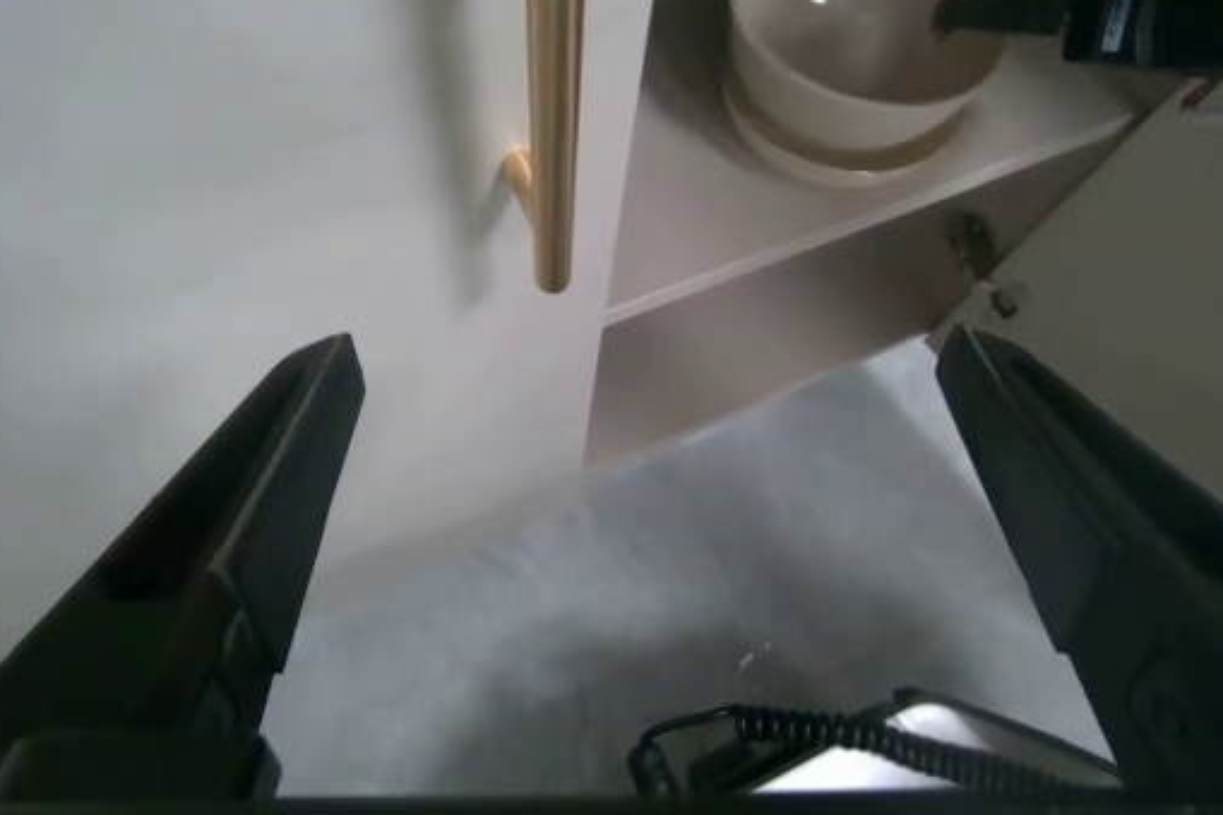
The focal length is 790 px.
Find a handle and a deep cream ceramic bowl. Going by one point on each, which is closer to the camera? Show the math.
Handle: pixel (541, 164), depth ≈ 19.6 cm
Deep cream ceramic bowl: pixel (851, 37), depth ≈ 47.6 cm
Comparison: 19.6 < 47.6
Answer: handle
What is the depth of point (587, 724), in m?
0.711
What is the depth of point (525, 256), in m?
0.280
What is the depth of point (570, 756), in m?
0.703
